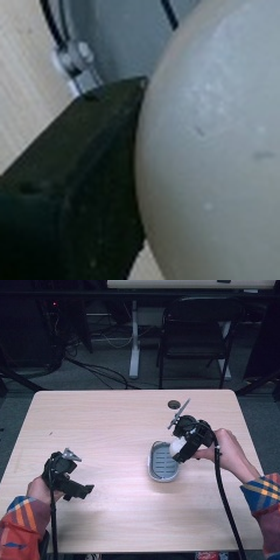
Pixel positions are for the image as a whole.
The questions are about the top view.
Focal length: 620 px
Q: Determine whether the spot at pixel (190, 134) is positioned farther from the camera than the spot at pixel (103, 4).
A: nope
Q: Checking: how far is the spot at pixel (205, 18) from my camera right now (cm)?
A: approx. 8.1 cm
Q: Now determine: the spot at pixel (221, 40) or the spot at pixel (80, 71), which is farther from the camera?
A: the spot at pixel (80, 71)
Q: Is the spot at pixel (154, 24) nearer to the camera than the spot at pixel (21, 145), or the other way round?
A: the spot at pixel (154, 24)
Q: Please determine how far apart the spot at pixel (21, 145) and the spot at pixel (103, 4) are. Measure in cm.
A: approx. 6.4 cm
